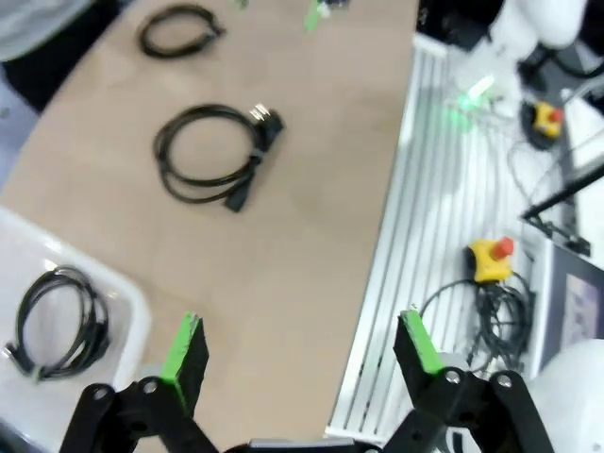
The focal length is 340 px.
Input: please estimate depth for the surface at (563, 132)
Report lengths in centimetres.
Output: About 78.8 cm.
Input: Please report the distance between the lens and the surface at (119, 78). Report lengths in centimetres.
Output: Roughly 49.2 cm from the viewpoint.
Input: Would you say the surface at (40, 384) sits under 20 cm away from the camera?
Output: No
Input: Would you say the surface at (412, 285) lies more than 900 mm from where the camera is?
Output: No
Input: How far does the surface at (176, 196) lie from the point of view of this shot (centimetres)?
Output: Looks like 44.7 cm.
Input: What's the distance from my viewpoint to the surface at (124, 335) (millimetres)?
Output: It's about 382 mm away.
